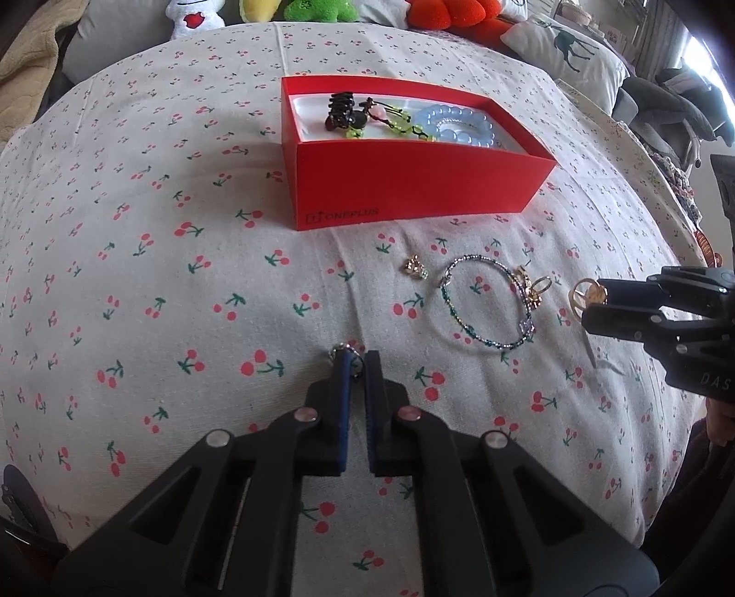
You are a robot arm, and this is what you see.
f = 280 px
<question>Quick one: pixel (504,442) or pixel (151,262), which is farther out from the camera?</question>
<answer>Pixel (151,262).</answer>
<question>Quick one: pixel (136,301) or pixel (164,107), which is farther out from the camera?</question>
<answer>Pixel (164,107).</answer>
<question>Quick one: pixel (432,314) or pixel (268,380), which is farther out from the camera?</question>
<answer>Pixel (432,314).</answer>
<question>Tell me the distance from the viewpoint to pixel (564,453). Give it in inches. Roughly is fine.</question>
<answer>Roughly 4 inches.</answer>
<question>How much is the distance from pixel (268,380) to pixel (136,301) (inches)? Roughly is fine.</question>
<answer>Roughly 3 inches.</answer>
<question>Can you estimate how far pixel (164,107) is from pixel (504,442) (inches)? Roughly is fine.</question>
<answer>Roughly 14 inches.</answer>
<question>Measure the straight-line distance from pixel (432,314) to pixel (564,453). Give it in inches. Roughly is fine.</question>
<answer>Roughly 4 inches.</answer>
